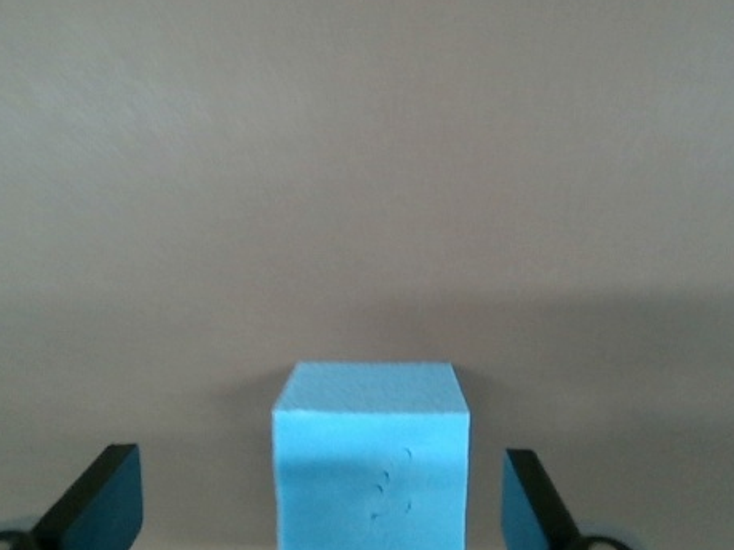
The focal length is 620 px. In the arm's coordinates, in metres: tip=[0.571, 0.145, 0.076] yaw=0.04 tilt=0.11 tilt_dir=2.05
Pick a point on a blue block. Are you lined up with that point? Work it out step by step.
Blue block: pixel (370, 435)
Where the gripper would land: (335, 436)
Gap right in the picture ≈ 0.010 m
Gap up in the picture ≈ 0.001 m
Picture right, in the arm's axes = (cos(yaw), sin(yaw)) = (cos(0.04), sin(0.04)) = (0.999, 0.040)
Picture up, in the arm's axes = (-sin(yaw), cos(yaw)) = (-0.040, 0.999)
Move = gap right * picture right + gap up * picture up = 0.010 * (0.999, 0.040) + 0.001 * (-0.040, 0.999) = (0.010, 0.001) m
Target = tip + move = (0.571, 0.145) + (0.010, 0.001) = (0.581, 0.146) m
Distance to move = sqrt(0.010^2 + 0.001^2) = 0.010 m
Lined up (within 0.02 m)? 0.010 < 0.02, so yes
